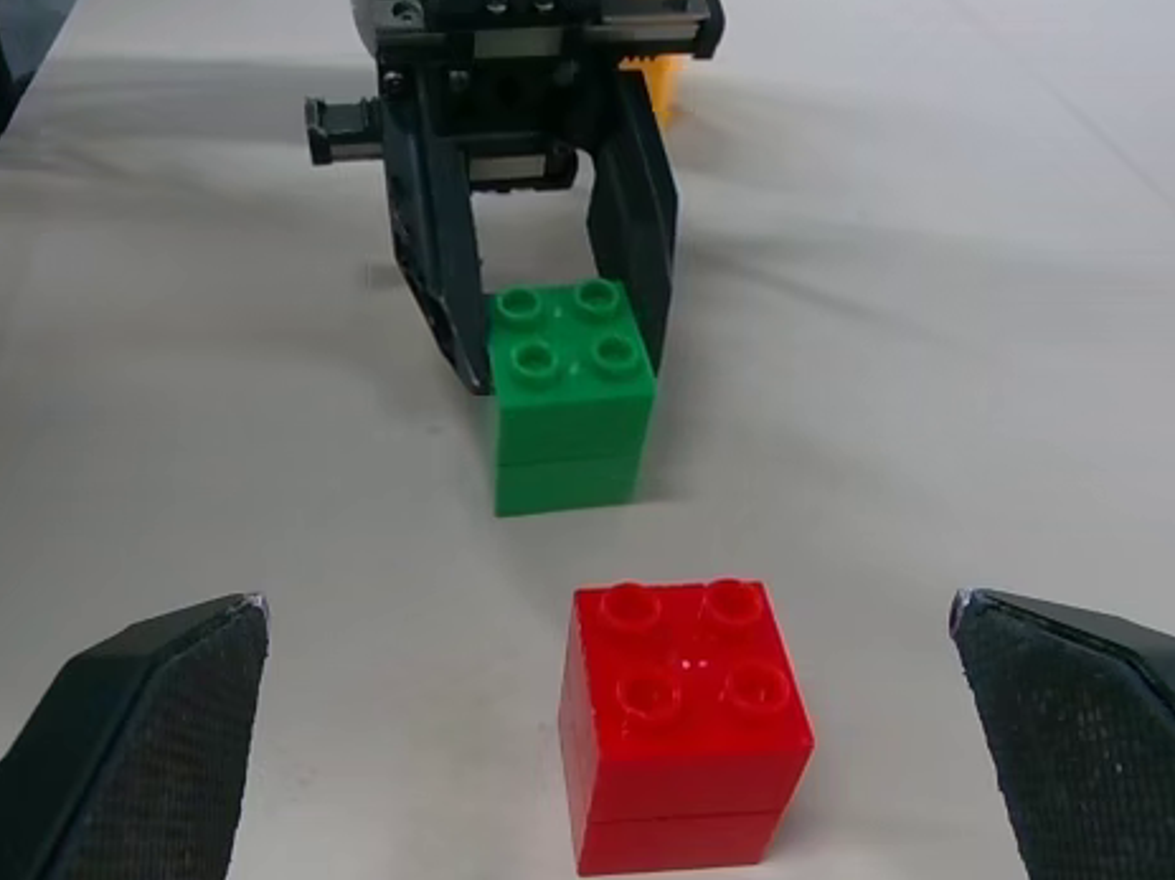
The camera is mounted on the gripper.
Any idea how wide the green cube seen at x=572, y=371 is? approx. 0.031 meters
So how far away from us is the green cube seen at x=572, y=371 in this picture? approx. 0.198 meters
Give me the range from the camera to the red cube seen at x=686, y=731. approx. 0.140 meters
